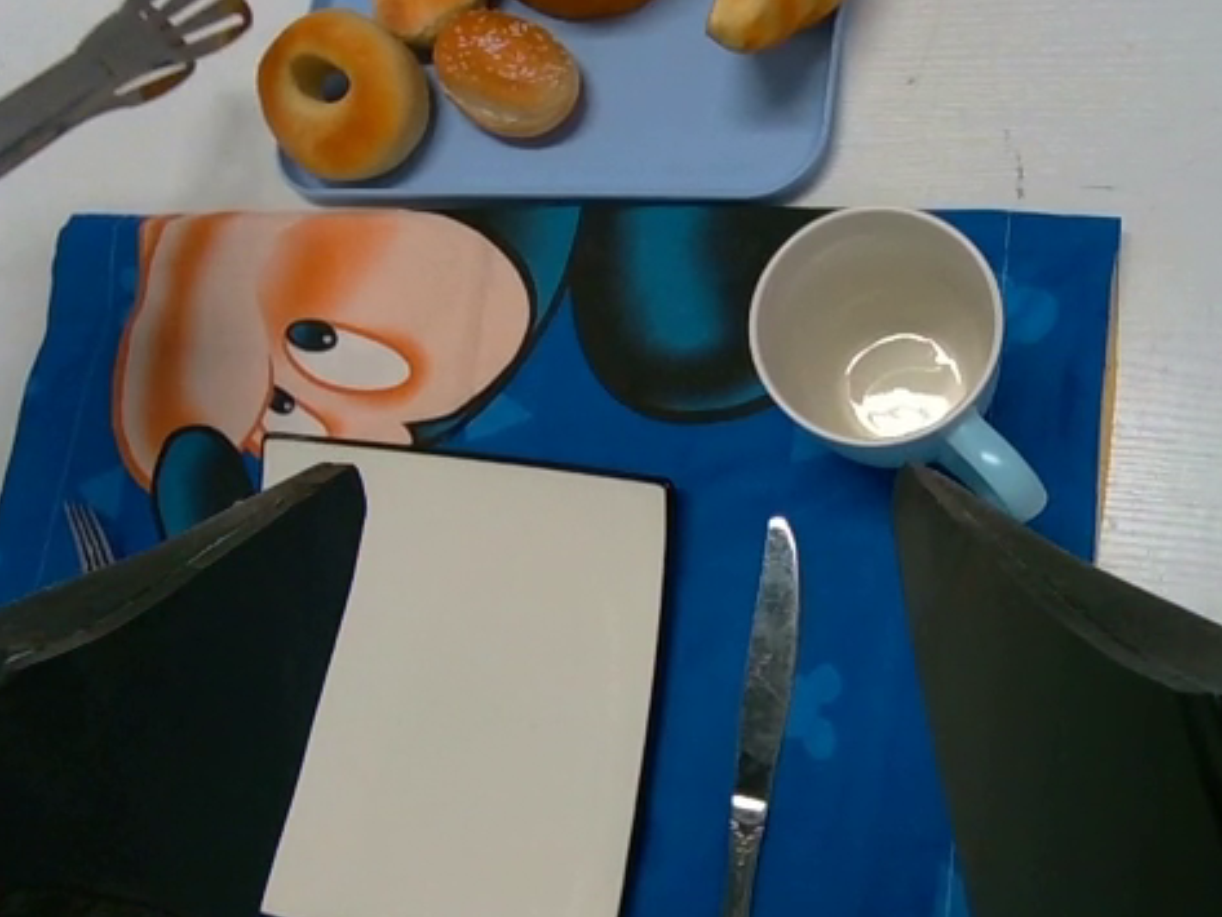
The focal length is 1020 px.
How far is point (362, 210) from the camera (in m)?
0.536
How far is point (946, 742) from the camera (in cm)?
12.5
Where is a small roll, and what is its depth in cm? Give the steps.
Location: (337, 55)
Opposite edges: (280, 34), (404, 159)
Span in the image = √((404 - 280)² + (159 - 34)²) = 176 px
True span ≈ 9.2 cm
Distance from the camera = focal length × true span / span in the image = 1020 × 9.2 / 176 = 53.3 cm
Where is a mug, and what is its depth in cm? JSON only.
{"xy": [877, 319], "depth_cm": 40.3}
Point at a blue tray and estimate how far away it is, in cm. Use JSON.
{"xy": [680, 120], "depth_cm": 48.8}
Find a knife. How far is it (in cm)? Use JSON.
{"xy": [773, 649], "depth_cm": 41.2}
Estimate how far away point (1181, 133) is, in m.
0.414
